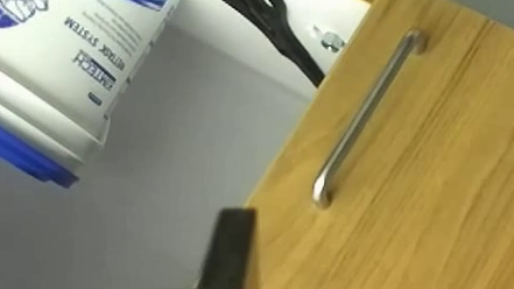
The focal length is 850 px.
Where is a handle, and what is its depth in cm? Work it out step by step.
Location: (413, 43)
Endpoints: (315, 203), (419, 31)
Size in the image = √((419 − 315)² + (203 − 31)²) = 201 px
True size ≈ 10.5 cm
Depth = focal length × true size / size in the image = 850 × 10.5 / 201 = 44.4 cm
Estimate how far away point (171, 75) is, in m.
0.852
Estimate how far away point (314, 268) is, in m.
0.439
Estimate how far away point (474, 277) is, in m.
0.428
